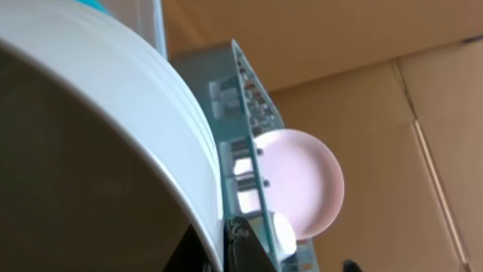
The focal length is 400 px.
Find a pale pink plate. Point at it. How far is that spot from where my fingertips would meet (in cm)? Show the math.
Where the fingertips would meet: pixel (217, 233), depth: about 9.5 cm
Pale pink plate: pixel (298, 163), depth: about 70.5 cm
Forward = object depth - fingertip depth = 70.5 - 9.5 = 61.0 cm
Right of the fingertips: about 13.6 cm
Down from the fingertips: about 9.1 cm
Distance = sqrt(forward^2 + right^2 + down^2) = sqrt(61.0^2 + 13.6^2 + 9.1^2) = 63.2 cm
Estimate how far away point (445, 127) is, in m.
1.094
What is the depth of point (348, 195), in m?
1.111
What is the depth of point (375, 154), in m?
1.127
